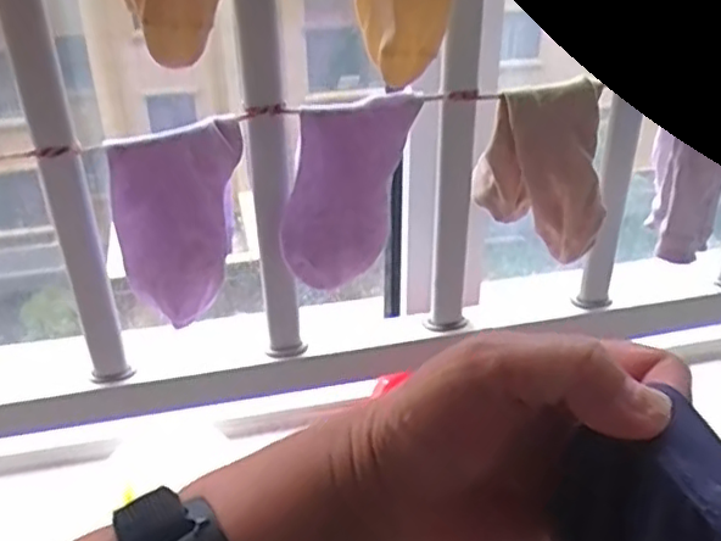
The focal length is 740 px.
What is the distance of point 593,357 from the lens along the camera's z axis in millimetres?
219

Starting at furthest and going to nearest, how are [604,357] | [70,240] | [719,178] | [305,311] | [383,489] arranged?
[305,311] > [719,178] > [70,240] > [383,489] > [604,357]

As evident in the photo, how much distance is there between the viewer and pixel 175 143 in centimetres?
44.0

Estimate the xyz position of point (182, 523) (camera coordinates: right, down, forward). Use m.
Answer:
(-0.055, 0.078, 0.229)

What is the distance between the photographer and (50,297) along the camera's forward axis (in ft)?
2.02

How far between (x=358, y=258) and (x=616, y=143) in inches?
7.99

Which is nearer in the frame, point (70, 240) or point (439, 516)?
point (439, 516)

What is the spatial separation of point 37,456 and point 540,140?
492 mm

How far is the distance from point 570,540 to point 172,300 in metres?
0.31

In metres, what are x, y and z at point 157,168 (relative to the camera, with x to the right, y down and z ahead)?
(-0.121, -0.061, 0.445)

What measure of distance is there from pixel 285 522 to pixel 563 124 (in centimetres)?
34.5

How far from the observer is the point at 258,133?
454mm

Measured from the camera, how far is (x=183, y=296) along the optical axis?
0.48 meters

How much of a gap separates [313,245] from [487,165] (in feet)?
0.44

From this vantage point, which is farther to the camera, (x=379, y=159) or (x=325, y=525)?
(x=379, y=159)

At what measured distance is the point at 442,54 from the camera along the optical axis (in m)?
0.46

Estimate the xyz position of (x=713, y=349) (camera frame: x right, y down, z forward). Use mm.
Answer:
(377, 84, 795)

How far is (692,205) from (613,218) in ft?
0.18

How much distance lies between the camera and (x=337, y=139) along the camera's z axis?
45.8cm

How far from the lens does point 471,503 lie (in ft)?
0.83

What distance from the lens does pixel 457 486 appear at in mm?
249

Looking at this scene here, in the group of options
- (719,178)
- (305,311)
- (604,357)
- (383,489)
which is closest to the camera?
(604,357)

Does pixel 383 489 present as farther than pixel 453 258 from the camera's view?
No
